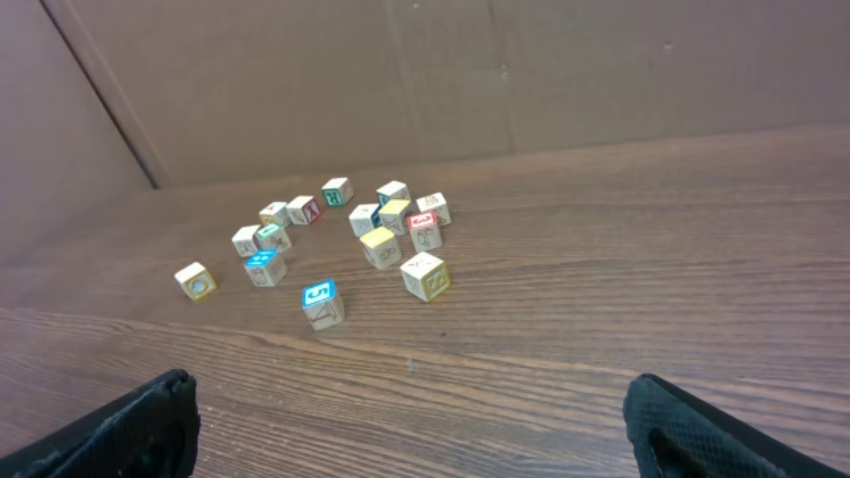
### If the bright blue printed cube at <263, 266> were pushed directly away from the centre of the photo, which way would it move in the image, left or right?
Left.

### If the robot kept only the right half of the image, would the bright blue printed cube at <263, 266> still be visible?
No.

